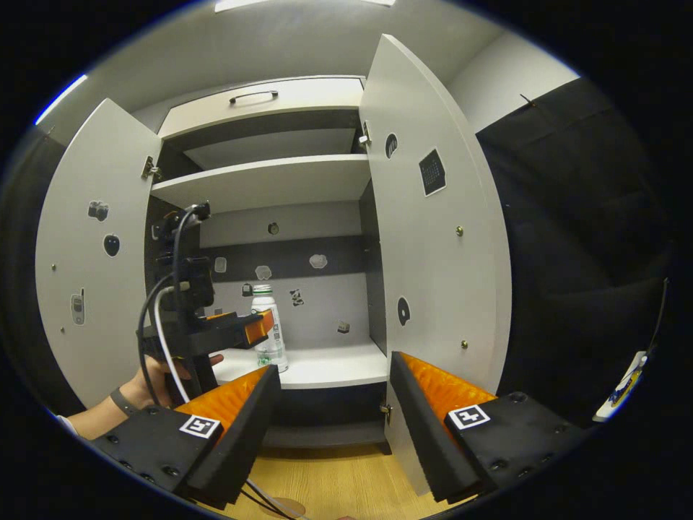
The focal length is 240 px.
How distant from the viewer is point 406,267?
0.28 meters

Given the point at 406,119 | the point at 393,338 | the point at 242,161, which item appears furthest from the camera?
the point at 242,161

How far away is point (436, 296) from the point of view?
0.20 m

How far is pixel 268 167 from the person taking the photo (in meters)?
0.37

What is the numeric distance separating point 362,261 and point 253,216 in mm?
366

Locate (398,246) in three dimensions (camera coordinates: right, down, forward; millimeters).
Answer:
(69, -20, 302)

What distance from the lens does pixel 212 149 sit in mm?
472

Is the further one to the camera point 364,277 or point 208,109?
point 364,277

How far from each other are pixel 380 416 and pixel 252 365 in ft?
1.12

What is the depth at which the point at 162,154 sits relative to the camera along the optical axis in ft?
1.14

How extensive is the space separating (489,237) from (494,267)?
0.068 ft

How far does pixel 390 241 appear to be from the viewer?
333 millimetres

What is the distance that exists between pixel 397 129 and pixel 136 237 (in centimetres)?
47.5

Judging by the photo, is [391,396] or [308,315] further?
[308,315]

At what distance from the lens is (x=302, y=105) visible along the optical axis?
38.2 cm

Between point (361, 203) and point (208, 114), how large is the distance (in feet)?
1.60

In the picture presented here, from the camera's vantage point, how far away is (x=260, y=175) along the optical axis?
401 mm

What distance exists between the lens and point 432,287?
0.20m

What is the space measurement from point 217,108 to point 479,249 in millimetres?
582

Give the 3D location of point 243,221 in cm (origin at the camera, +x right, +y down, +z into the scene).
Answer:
(-31.4, -13.7, 65.0)

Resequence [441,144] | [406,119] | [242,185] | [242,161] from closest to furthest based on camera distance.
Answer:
[441,144] < [406,119] < [242,185] < [242,161]

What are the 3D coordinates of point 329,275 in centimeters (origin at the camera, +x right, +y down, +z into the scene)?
(-5.0, 5.2, 67.6)

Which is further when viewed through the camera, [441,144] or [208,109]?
[208,109]
